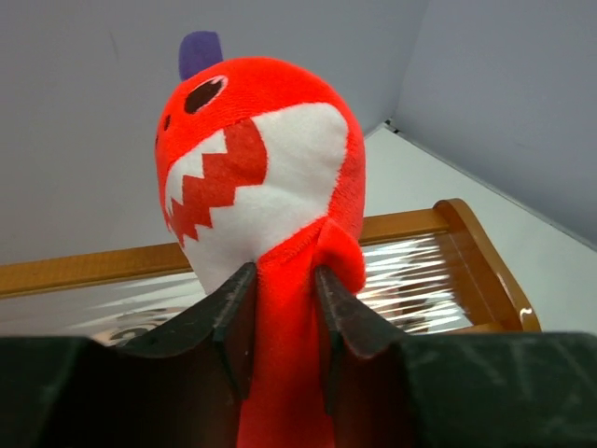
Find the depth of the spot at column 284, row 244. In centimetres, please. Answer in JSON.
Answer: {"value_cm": 13.1}
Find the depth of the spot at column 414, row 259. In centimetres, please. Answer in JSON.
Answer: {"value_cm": 24.2}
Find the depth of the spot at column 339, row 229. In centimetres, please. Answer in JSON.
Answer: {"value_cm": 13.5}
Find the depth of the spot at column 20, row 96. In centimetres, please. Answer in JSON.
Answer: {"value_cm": 26.9}
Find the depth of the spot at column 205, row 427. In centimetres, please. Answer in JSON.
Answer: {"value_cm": 7.2}
